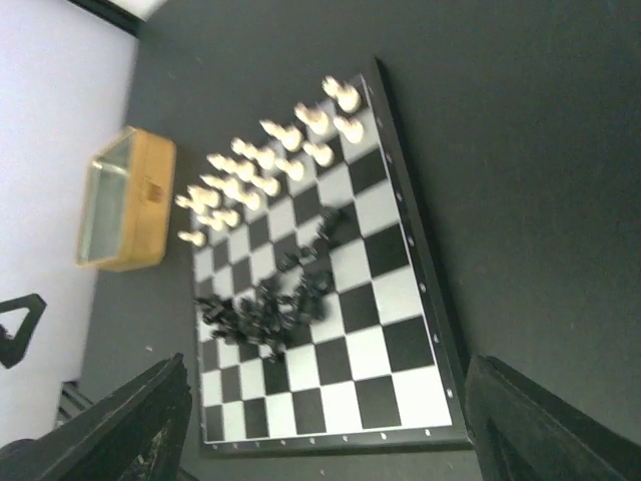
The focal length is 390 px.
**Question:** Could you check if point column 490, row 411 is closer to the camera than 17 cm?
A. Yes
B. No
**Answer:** A

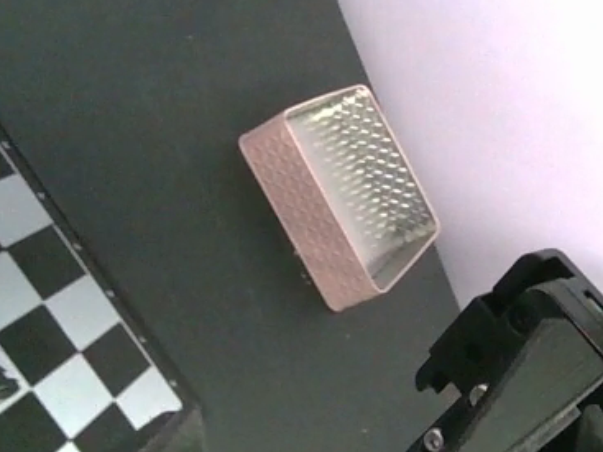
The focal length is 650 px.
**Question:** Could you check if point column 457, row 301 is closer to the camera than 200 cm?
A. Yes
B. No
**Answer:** A

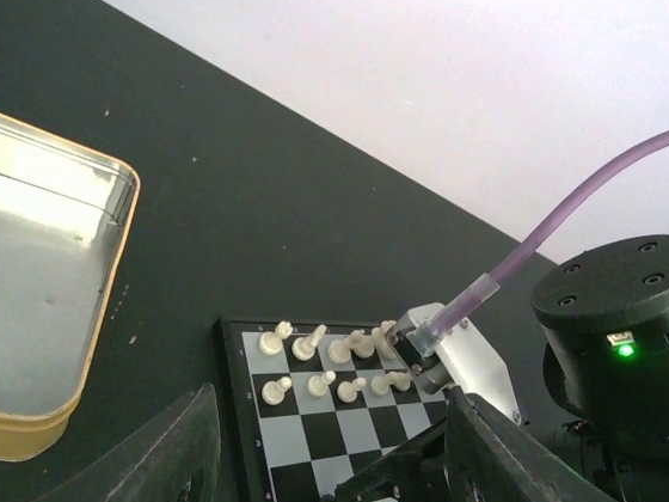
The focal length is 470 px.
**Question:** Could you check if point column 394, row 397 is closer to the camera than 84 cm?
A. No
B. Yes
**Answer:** B

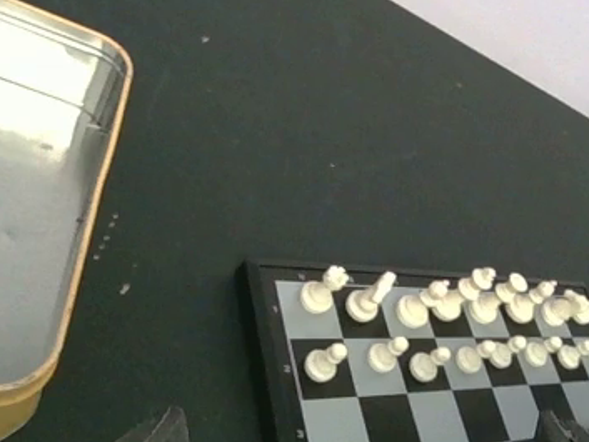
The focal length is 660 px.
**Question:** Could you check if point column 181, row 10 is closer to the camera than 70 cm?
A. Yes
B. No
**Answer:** A

